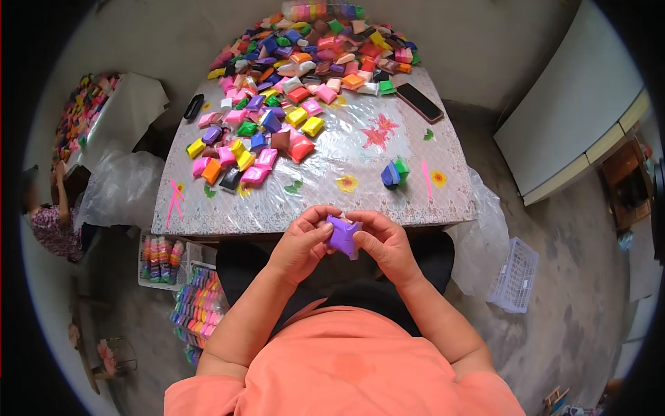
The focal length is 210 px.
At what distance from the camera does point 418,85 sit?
632 millimetres

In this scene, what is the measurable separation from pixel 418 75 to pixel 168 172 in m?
0.948

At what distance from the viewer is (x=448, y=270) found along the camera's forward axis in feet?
1.740

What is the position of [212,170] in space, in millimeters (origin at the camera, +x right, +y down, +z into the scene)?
(-346, -108, 476)

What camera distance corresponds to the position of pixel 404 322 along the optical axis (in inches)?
13.22

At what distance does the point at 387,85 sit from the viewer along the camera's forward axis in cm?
58.9

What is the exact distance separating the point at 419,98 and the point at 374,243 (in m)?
0.541

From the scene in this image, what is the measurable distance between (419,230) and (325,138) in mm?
376

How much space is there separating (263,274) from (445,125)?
626 mm

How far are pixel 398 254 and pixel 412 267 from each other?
0.104ft

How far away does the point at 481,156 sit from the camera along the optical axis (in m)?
1.528

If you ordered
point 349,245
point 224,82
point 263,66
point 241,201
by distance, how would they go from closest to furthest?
point 349,245
point 241,201
point 263,66
point 224,82

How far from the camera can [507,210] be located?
131.4 centimetres

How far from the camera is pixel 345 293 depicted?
1.336 feet

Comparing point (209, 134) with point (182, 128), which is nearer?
point (209, 134)

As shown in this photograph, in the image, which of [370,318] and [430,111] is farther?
[430,111]

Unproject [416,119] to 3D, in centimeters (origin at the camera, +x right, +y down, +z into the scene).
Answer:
(21.5, -27.5, 57.0)

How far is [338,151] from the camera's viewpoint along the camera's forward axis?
0.520 meters

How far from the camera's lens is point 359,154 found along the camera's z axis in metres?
0.519

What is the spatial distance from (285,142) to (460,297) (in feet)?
3.968

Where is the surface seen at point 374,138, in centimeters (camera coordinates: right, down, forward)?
(7.9, -19.1, 53.7)

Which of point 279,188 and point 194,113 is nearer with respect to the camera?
point 279,188

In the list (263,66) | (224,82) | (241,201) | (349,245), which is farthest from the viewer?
(224,82)
